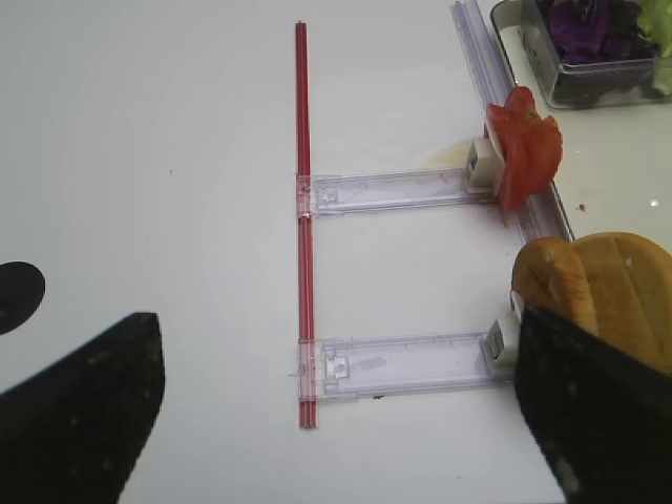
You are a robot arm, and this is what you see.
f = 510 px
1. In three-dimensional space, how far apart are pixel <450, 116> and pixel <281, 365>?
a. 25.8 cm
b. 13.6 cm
a.
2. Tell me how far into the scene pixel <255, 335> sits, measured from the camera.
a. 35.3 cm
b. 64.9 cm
a.
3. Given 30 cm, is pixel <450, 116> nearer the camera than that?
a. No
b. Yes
a.
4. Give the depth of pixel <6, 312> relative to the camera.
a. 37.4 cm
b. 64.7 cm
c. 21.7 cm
a.
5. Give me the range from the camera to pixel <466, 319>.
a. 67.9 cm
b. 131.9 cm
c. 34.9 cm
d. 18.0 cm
c.
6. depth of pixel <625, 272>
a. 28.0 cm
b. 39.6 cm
a.
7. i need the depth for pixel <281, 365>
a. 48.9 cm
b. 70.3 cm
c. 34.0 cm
c.
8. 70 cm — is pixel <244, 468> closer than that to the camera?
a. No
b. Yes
b.
